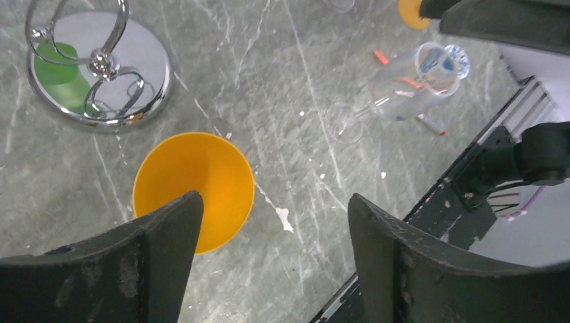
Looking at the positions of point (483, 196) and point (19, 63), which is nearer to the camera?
point (19, 63)

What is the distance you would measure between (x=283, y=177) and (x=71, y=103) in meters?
0.258

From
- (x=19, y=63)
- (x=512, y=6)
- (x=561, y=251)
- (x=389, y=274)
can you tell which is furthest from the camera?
(x=561, y=251)

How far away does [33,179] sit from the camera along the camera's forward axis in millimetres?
309

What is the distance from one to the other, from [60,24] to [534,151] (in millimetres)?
644

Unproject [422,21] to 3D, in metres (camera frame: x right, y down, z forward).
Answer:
(0.260, -0.264, 0.561)

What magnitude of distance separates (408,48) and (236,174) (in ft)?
1.483

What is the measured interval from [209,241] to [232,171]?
2.18 inches

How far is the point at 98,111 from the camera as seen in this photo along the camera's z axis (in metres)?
0.331

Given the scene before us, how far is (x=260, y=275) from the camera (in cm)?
37.1

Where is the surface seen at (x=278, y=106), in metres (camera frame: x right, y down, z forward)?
(-0.009, -0.077, 0.423)

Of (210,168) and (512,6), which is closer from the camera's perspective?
(512,6)

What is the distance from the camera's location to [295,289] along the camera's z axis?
38.3 centimetres

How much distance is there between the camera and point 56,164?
1.043 feet

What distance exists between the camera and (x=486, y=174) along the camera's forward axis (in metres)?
0.517

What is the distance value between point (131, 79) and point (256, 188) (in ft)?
0.640

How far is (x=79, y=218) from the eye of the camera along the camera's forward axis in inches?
12.44

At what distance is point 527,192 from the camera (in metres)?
0.562

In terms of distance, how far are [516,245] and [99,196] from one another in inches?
26.28

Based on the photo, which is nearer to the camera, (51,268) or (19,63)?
(51,268)

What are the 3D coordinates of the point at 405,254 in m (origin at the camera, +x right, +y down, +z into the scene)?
(0.033, 0.025, 0.081)

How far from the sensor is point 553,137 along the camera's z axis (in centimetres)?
42.4

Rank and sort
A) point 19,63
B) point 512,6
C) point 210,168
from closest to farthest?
1. point 512,6
2. point 210,168
3. point 19,63
